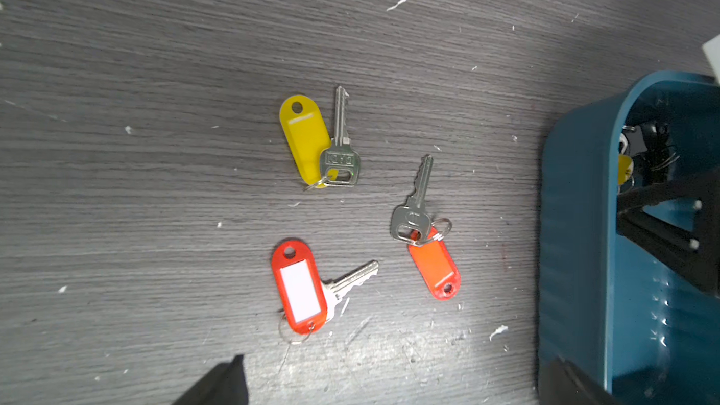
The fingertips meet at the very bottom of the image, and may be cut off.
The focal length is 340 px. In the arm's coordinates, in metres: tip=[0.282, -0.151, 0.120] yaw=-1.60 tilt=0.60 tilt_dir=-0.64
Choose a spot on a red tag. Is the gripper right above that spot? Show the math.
Red tag: pixel (292, 261)
Where the gripper would land: (319, 290)
Gap right in the picture ≈ -0.014 m
Gap up in the picture ≈ 0.017 m
Picture right, in the arm's axes = (cos(yaw), sin(yaw)) = (cos(-1.60), sin(-1.60)) = (-0.029, -1.000)
Picture up, in the arm's axes = (-sin(yaw), cos(yaw)) = (1.000, -0.029)
Move = gap right · picture right + gap up · picture up = -0.014 · (-0.029, -1.000) + 0.017 · (1.000, -0.029) = (0.017, 0.014) m
Target = tip + move = (0.282, -0.151) + (0.017, 0.014) = (0.299, -0.137) m
Length of the move = √(0.017² + 0.014²) = 0.022 m
Lined up (within 0.02 m)? 0.022 ≥ 0.02, so no
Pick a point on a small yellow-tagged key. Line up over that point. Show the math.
Small yellow-tagged key: pixel (302, 122)
Where the gripper would land: (319, 290)
Gap right in the picture ≈ -0.010 m
Gap up in the picture ≈ 0.087 m
Picture right, in the arm's axes = (cos(yaw), sin(yaw)) = (cos(-1.60), sin(-1.60)) = (-0.029, -1.000)
Picture up, in the arm's axes = (-sin(yaw), cos(yaw)) = (1.000, -0.029)
Move = gap right · picture right + gap up · picture up = -0.010 · (-0.029, -1.000) + 0.087 · (1.000, -0.029) = (0.087, 0.007) m
Target = tip + move = (0.282, -0.151) + (0.087, 0.007) = (0.369, -0.144) m
Length of the move = √(0.087² + 0.007²) = 0.087 m
Lined up already (within 0.02 m)? 0.087 ≥ 0.02, so no
